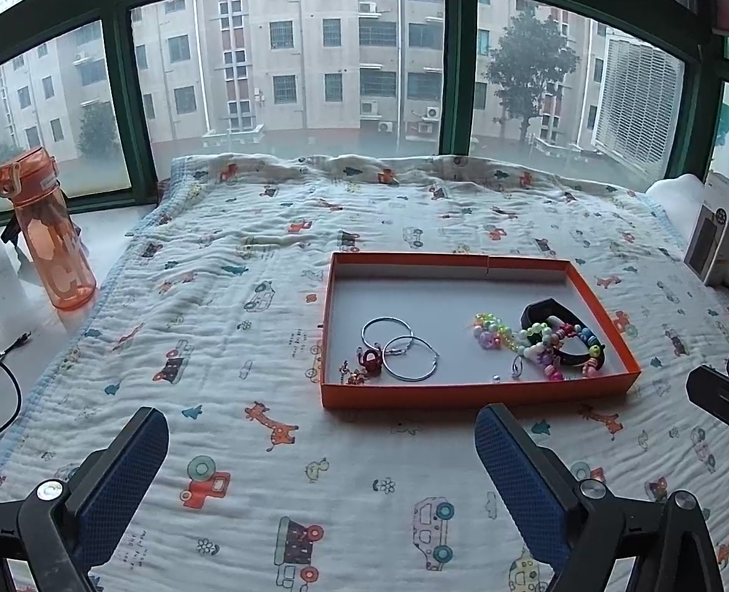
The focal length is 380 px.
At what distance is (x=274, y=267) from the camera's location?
1.494 feet

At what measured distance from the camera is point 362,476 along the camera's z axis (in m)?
0.25

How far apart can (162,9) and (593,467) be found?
0.87 meters

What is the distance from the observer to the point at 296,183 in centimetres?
62.9

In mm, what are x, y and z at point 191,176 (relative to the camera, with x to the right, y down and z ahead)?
(-304, -216, 609)

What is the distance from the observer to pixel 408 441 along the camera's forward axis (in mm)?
276

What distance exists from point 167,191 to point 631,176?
101.0cm

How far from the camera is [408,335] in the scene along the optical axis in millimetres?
360

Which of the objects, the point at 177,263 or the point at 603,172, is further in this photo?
the point at 603,172

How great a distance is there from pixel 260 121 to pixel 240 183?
4.98 inches

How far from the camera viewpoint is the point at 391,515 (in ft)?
0.74

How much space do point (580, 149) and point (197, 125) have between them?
0.78 m

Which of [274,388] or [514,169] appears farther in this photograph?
[514,169]

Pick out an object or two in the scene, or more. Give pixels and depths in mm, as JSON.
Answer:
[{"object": "printed quilt", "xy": [258, 520], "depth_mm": 216}]

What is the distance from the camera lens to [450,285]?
0.43 m

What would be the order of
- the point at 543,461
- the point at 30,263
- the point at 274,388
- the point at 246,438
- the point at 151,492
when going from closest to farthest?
the point at 543,461 → the point at 151,492 → the point at 246,438 → the point at 274,388 → the point at 30,263

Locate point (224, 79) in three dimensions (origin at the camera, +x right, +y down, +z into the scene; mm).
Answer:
(-241, -392, 575)

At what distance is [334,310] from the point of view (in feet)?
1.28
